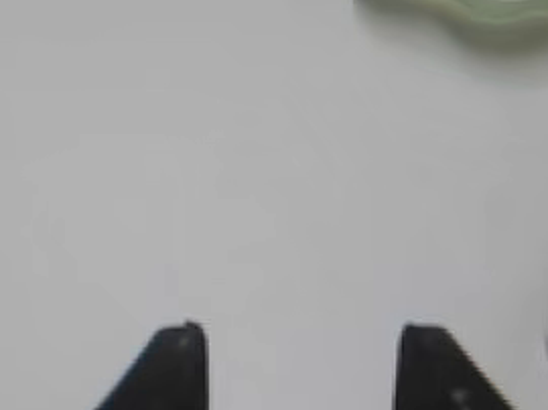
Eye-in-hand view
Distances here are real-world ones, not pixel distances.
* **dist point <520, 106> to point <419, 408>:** 410 mm
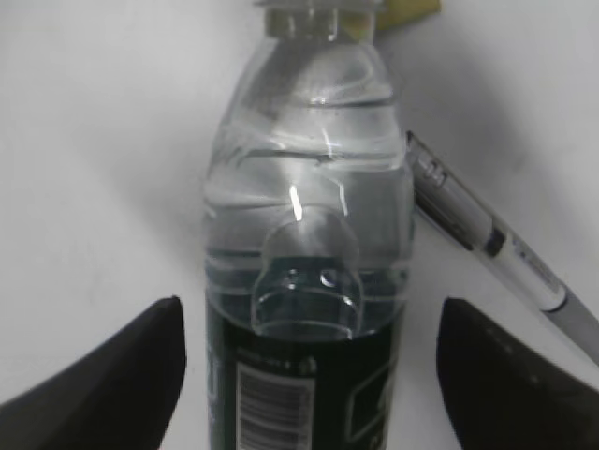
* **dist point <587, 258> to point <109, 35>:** 187 mm
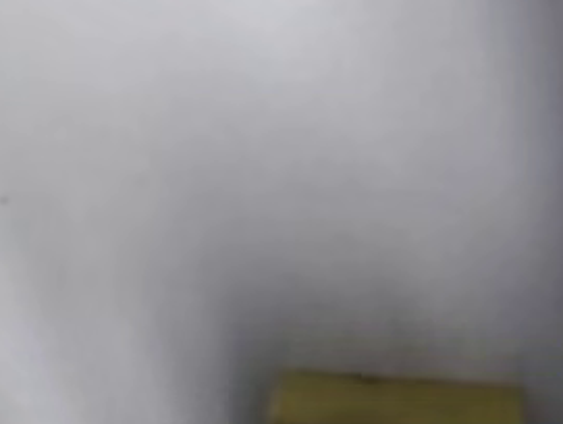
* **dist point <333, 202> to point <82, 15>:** 37 mm
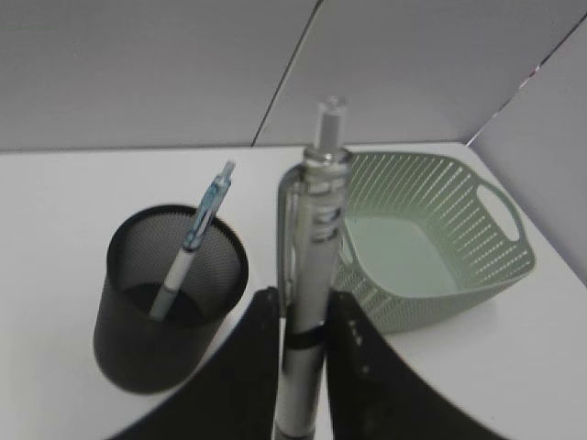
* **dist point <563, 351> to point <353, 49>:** 387 mm
